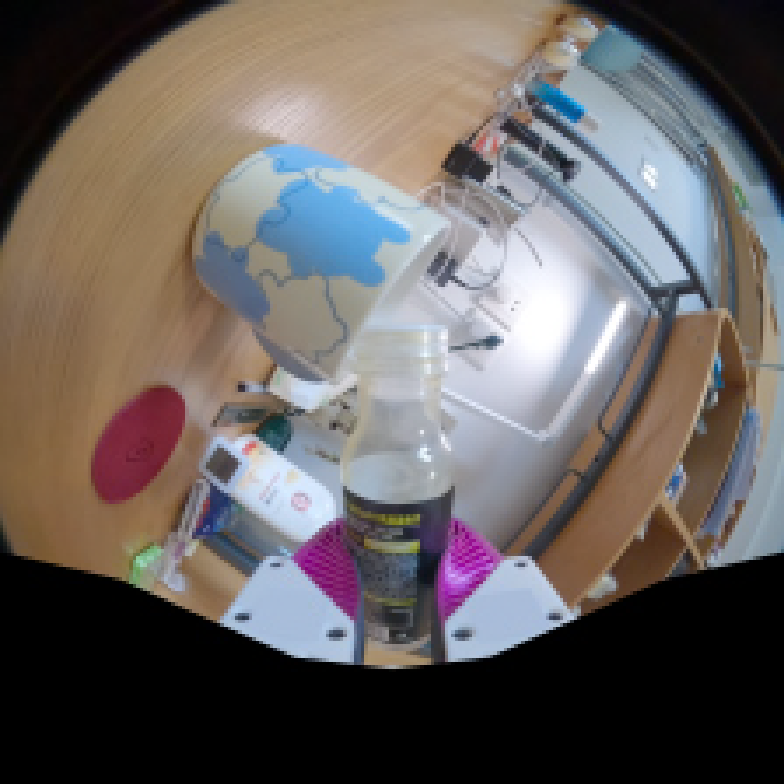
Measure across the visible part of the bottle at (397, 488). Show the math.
Physical size ≈ 3.7 cm
Opposite edges: (345, 491), (453, 486)
Size in the image = √((453 - 345)² + (491 - 486)²) = 108 px
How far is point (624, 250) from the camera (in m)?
0.482
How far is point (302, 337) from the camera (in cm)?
9.5
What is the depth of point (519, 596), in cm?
7.0
